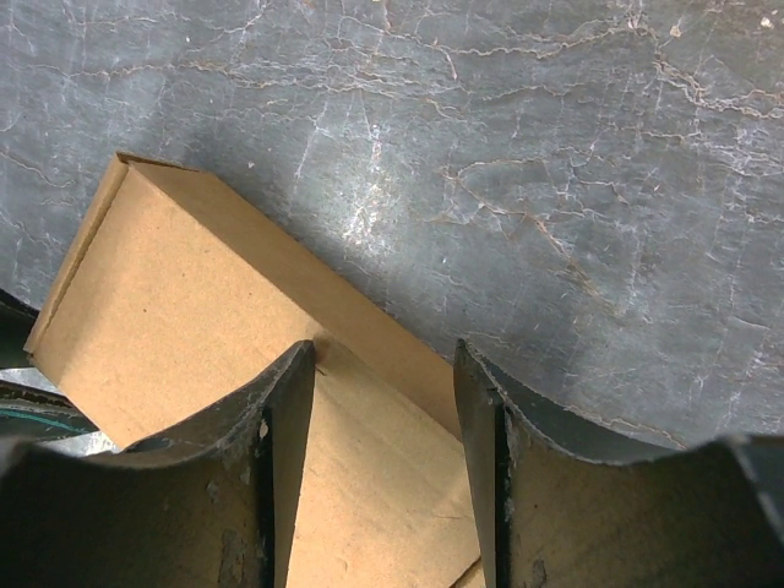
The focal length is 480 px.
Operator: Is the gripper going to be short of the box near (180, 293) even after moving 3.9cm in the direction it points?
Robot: no
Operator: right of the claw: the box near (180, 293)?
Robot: no
